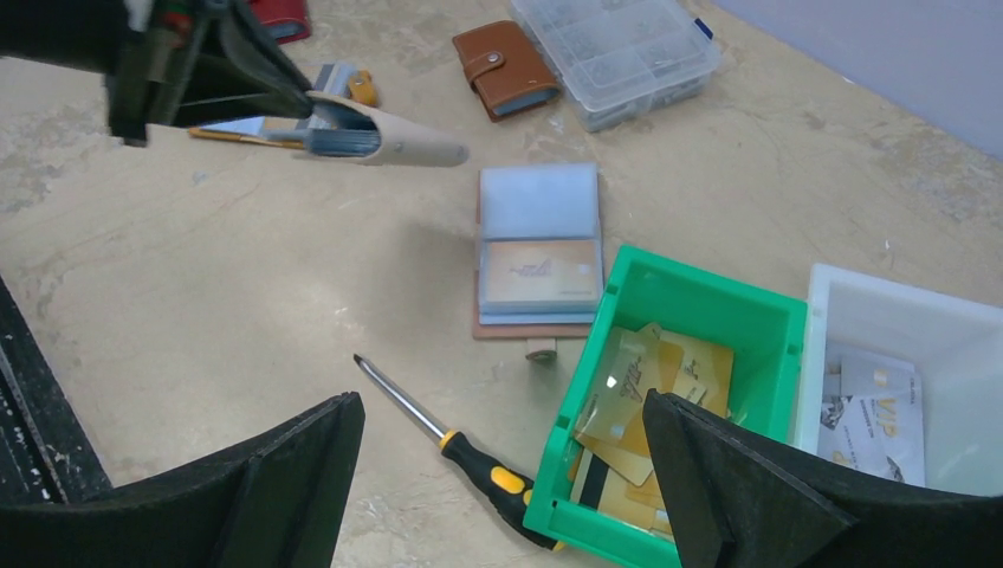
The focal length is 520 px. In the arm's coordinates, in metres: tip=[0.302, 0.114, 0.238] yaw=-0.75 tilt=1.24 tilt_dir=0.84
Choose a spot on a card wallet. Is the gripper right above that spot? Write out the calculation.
Card wallet: at (510, 77)
Going straight down, the gripper lands at: (523, 465)
Gap right in the image: about -0.008 m
Gap up in the image: about 0.344 m
Image right, in the arm's axes = (cos(yaw), sin(yaw)) = (cos(-0.75), sin(-0.75)) = (0.732, -0.682)
Image up, in the arm's axes = (-sin(yaw), cos(yaw)) = (0.682, 0.732)
Move = gap right * image right + gap up * image up = -0.008 * (0.732, -0.682) + 0.344 * (0.682, 0.732) = (0.229, 0.257) m
New position = tip + move = (0.302, 0.114) + (0.229, 0.257) = (0.531, 0.371) m
Length of the move = sqrt(0.229^2 + 0.257^2) = 0.344 m
Lined up (within 0.02 m)? 0.344 >= 0.02, so no
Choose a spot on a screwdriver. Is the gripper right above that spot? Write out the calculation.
Screwdriver: at (499, 482)
Going straight down, the gripper lands at: (523, 465)
Gap right in the image: about -0.015 m
Gap up in the image: about -0.013 m
Image right, in the arm's axes = (cos(yaw), sin(yaw)) = (cos(-0.75), sin(-0.75)) = (0.732, -0.682)
Image up, in the arm's axes = (-sin(yaw), cos(yaw)) = (0.682, 0.732)
Move = gap right * image right + gap up * image up = -0.015 * (0.732, -0.682) + (-0.013) * (0.682, 0.732) = (-0.020, 0.001) m
New position = tip + move = (0.302, 0.114) + (-0.020, 0.001) = (0.282, 0.115) m
Length of the move = sqrt((-0.020)^2 + 0.001^2) = 0.02002 m
Lined up (within 0.02 m)? 0.02002 >= 0.02, so no
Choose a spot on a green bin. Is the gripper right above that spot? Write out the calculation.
Green bin: at (705, 307)
Going straight down, the gripper lands at: (523, 465)
Gap right in the image: about 0.122 m
Gap up in the image: about 0.093 m
Image right, in the arm's axes = (cos(yaw), sin(yaw)) = (cos(-0.75), sin(-0.75)) = (0.732, -0.682)
Image up, in the arm's axes = (-sin(yaw), cos(yaw)) = (0.682, 0.732)
Move = gap right * image right + gap up * image up = 0.122 * (0.732, -0.682) + 0.093 * (0.682, 0.732) = (0.153, -0.015) m
New position = tip + move = (0.302, 0.114) + (0.153, -0.015) = (0.455, 0.099) m
Length of the move = sqrt(0.153^2 + (-0.015)^2) = 0.154 m
Lined up (within 0.02 m)? 0.154 >= 0.02, so no
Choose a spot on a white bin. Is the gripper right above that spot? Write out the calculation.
White bin: at (938, 330)
Going straight down, the gripper lands at: (523, 465)
Gap right in the image: about 0.266 m
Gap up in the image: about 0.073 m
Image right, in the arm's axes = (cos(yaw), sin(yaw)) = (cos(-0.75), sin(-0.75)) = (0.732, -0.682)
Image up, in the arm's axes = (-sin(yaw), cos(yaw)) = (0.682, 0.732)
Move = gap right * image right + gap up * image up = 0.266 * (0.732, -0.682) + 0.073 * (0.682, 0.732) = (0.244, -0.128) m
New position = tip + move = (0.302, 0.114) + (0.244, -0.128) = (0.546, -0.014) m
Length of the move = sqrt(0.244^2 + (-0.128)^2) = 0.276 m
Lined up (within 0.02 m)? 0.276 >= 0.02, so no
